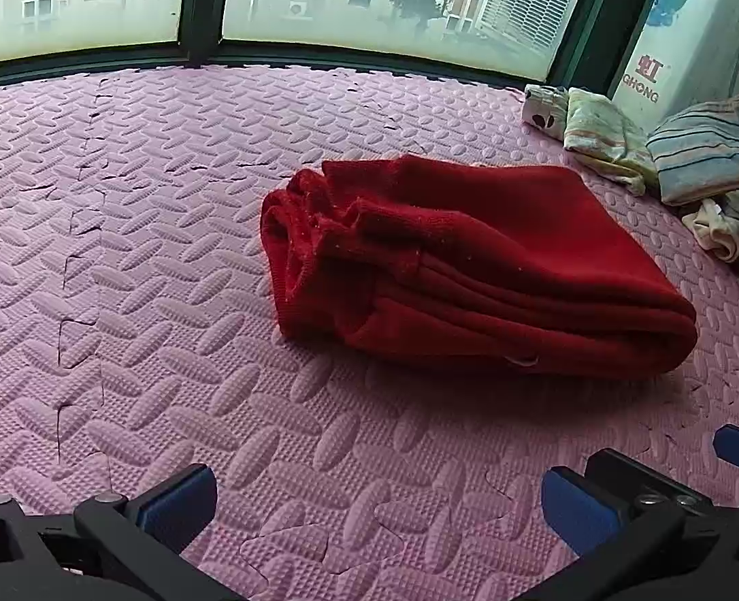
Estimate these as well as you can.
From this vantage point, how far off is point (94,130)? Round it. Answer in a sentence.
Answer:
I'd say 40 centimetres.
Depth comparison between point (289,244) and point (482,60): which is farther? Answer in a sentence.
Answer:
Point (482,60) is the more distant one.
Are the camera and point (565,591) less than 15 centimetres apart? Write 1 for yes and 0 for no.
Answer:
1
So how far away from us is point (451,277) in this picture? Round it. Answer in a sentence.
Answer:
The depth is 22 centimetres.
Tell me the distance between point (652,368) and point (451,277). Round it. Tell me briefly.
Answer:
~15 centimetres
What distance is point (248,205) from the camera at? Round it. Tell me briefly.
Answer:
34 centimetres or so.
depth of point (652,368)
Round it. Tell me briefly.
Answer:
About 27 centimetres.
